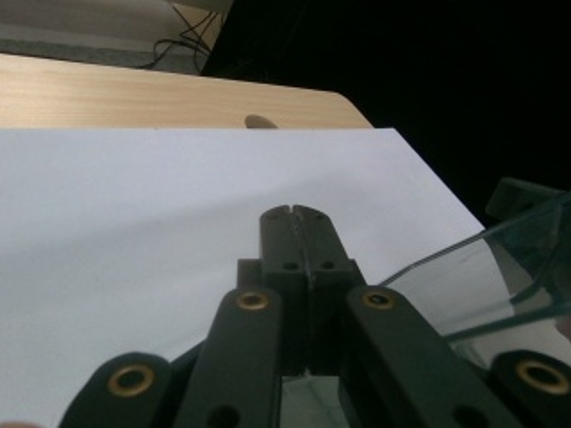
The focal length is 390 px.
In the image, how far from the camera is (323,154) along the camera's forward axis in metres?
0.41

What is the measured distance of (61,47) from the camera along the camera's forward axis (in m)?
1.48

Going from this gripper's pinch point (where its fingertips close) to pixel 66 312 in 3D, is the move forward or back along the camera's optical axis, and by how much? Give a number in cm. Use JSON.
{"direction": "forward", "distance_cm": 5.5}

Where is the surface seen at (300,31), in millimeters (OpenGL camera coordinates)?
(47, 588, -1249)

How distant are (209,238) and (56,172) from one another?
98mm

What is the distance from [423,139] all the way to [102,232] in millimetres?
918

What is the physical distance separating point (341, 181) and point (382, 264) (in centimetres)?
9.7

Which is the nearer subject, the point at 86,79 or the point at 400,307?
the point at 400,307

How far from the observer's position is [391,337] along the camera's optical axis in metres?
0.06

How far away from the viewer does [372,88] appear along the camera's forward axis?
42.79 inches

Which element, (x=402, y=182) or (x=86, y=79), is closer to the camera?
(x=86, y=79)

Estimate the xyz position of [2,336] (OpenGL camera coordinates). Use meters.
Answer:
(-0.116, -0.050, -0.149)

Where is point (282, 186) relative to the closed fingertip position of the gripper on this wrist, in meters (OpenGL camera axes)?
(-0.003, 0.031, -0.216)

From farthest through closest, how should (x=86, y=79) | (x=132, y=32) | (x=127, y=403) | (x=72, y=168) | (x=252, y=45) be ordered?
1. (x=132, y=32)
2. (x=252, y=45)
3. (x=86, y=79)
4. (x=72, y=168)
5. (x=127, y=403)

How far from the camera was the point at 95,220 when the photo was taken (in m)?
0.21

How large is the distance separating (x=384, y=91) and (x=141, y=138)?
91.4 cm

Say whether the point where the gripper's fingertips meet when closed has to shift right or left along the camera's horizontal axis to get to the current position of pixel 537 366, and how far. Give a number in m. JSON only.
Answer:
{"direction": "right", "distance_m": 0.037}

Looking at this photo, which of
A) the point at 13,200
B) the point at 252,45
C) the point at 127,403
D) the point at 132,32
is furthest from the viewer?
the point at 132,32

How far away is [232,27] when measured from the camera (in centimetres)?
122.9

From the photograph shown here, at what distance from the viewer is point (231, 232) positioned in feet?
0.85

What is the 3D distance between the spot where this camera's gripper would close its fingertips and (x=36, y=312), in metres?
0.12

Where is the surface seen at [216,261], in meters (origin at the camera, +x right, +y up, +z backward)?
(-0.043, -0.029, -0.237)

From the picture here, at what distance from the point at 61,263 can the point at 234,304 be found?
150 millimetres

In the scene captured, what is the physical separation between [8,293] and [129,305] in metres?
0.05

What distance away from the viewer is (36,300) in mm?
164

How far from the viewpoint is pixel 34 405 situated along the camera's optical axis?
141 mm

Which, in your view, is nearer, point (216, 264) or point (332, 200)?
point (216, 264)
